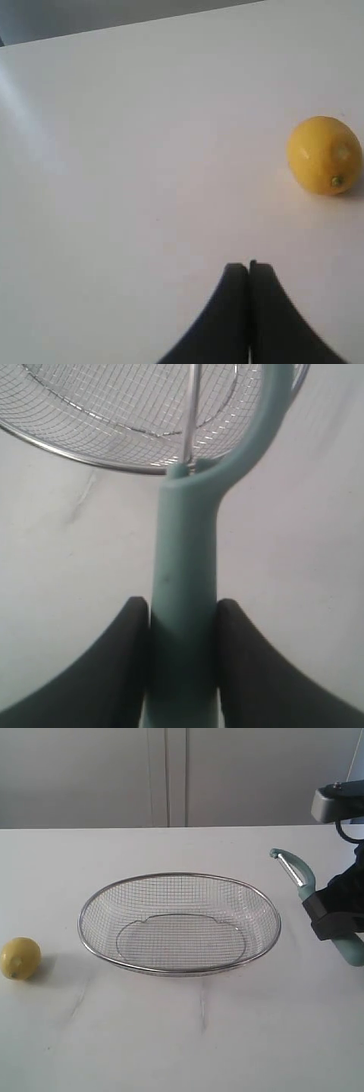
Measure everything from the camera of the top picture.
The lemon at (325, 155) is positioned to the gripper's right.
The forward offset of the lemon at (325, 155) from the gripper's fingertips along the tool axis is 17.0 centimeters.
